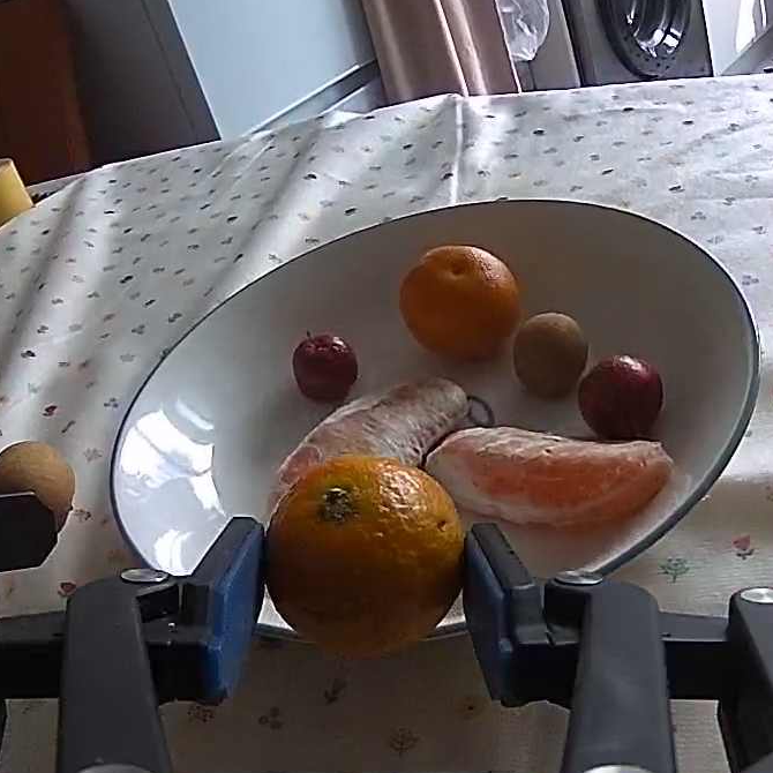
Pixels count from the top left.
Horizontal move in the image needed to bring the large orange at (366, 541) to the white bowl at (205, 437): left.
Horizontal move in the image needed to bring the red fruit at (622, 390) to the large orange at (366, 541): left.
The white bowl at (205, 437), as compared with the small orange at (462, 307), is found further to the left in the image.
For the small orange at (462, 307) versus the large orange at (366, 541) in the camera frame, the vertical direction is up.
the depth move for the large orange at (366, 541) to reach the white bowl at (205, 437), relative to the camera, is farther
